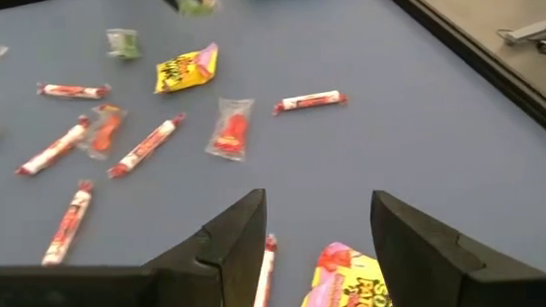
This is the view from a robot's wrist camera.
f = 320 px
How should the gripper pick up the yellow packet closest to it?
Pinch it gently by the middle so the wrapper doesn't tear and the contents aren't crushed.
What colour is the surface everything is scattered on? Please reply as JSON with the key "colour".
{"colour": "grey"}
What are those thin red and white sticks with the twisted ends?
Wrapped candy rolls
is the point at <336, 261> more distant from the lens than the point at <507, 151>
no
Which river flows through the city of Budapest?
The Danube
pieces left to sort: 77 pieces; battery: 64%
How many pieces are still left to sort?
There are 77 pieces left to sort.
